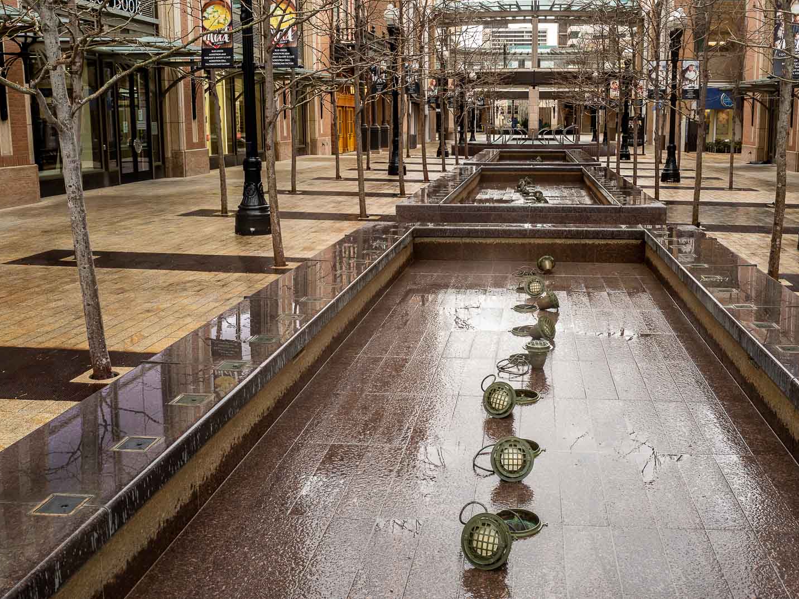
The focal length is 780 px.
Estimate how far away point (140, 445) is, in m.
3.869
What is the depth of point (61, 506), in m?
3.256
